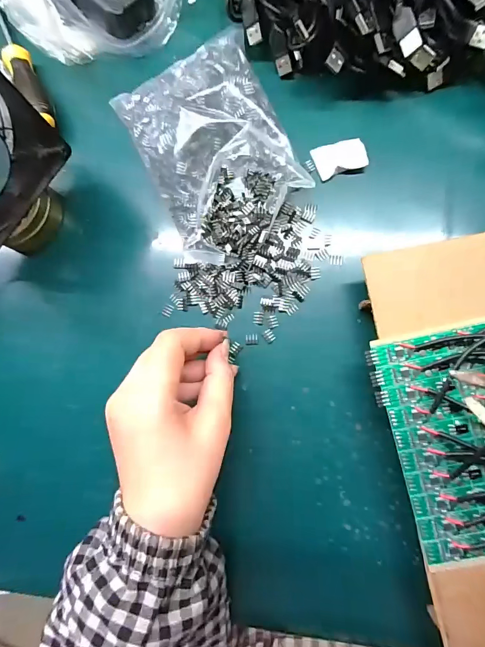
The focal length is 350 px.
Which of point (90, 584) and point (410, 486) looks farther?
point (410, 486)

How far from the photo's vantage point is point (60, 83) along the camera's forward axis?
1.125 ft

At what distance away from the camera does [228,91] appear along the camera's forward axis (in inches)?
10.99

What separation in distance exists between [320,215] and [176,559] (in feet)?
0.835

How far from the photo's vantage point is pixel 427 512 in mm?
217

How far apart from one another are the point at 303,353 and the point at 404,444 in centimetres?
9.2

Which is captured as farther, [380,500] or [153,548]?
[380,500]

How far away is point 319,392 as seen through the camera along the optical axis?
0.268 m

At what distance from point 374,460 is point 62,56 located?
17.12 inches

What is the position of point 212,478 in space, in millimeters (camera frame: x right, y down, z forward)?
(-18, 91, 209)

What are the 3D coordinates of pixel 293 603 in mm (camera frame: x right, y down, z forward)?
(40, 222, 281)

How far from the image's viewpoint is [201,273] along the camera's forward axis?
285 mm

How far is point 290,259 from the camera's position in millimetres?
282

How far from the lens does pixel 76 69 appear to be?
0.343 metres

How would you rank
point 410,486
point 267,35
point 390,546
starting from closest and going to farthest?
point 410,486
point 390,546
point 267,35

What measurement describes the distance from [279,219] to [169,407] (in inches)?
6.81

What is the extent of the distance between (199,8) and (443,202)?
28.4 cm

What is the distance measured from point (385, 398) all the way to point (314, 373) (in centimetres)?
5.7

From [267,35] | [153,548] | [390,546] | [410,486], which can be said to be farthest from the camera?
[267,35]

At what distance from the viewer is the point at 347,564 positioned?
0.253 m

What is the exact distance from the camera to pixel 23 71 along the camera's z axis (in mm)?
307

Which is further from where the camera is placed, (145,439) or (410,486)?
(410,486)

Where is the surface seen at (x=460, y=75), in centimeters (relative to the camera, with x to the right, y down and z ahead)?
(17.5, -19.9, 28.5)
